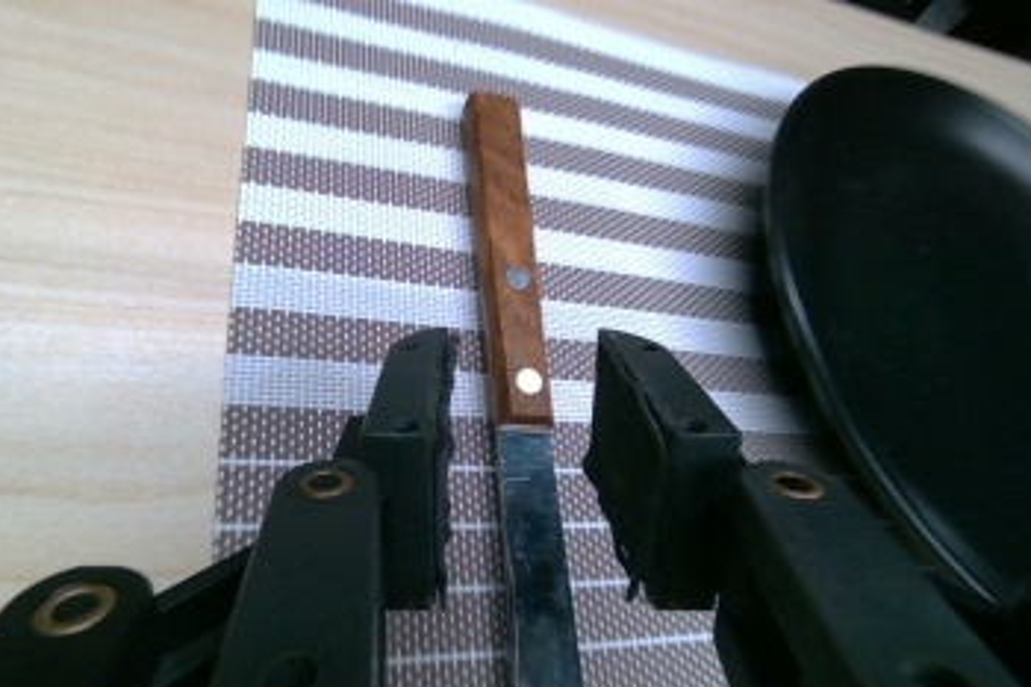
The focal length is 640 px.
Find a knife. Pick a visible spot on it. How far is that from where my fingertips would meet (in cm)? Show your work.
Where the fingertips would meet: at (526, 396), depth: about 11.4 cm
Knife: at (546, 679), depth: about 11.4 cm
Forward = object depth - fingertip depth = 11.4 - 11.4 = 0.0 cm
Right of the fingertips: about 0.4 cm
Down from the fingertips: about 5.1 cm
Distance = sqrt(forward^2 + right^2 + down^2) = sqrt(0.0^2 + 0.4^2 + 5.1^2) = 5.1 cm
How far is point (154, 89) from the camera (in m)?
0.157
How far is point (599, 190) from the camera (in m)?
0.193
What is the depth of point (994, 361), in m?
0.212
